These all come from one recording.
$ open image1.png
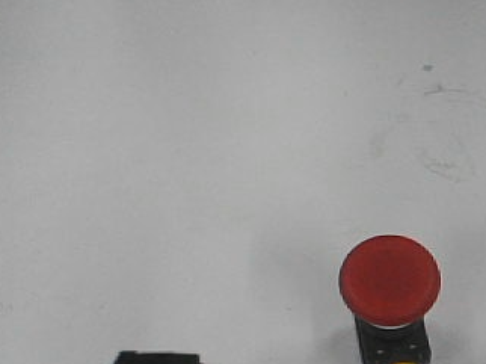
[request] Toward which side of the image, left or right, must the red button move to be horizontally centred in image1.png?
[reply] left
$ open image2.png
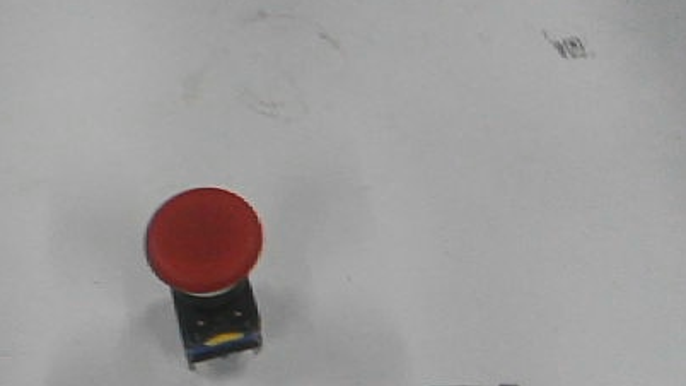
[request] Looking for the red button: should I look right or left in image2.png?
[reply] left
